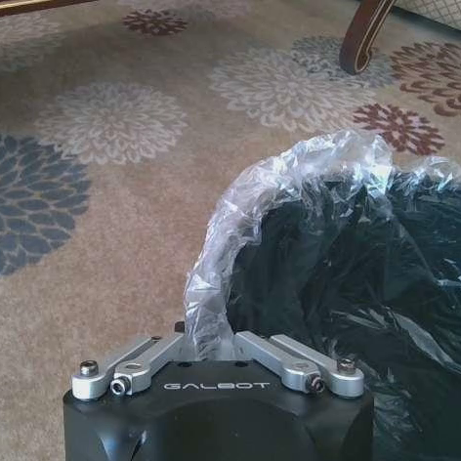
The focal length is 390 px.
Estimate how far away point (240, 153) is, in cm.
82.5
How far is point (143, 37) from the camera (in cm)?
116.8
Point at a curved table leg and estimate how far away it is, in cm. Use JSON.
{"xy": [355, 56], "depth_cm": 105.4}
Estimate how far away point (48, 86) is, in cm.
95.0
